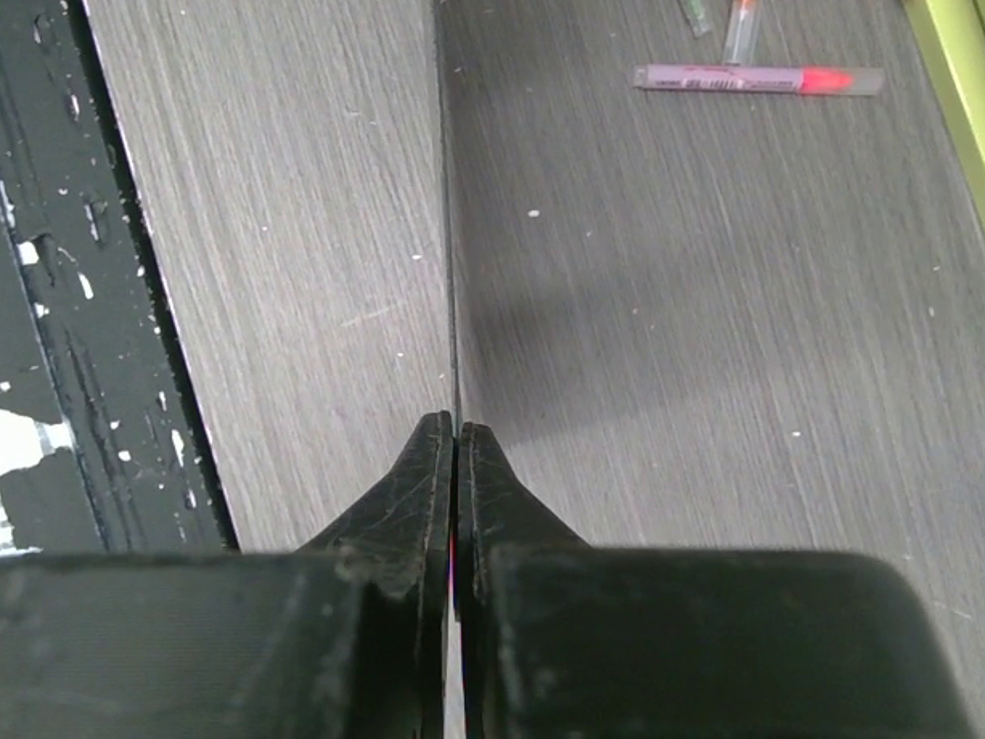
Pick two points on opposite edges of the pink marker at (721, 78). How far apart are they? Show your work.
Real size ≈ 12.3 cm
Edge pixels: (633, 77), (882, 82)
Size in pixels = sqrt((882 - 633)^2 + (82 - 77)^2) = 249 px
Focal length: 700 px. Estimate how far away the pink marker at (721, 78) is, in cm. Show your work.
Depth = focal length * real size / size in pixels = 700 * 12.3 / 249 = 34.6 cm
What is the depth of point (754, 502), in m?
0.354
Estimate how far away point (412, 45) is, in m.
0.345
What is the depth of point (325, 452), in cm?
35.6
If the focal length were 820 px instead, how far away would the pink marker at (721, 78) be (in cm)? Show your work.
Depth = focal length * real size / size in pixels = 820 * 12.3 / 249 = 40.5 cm
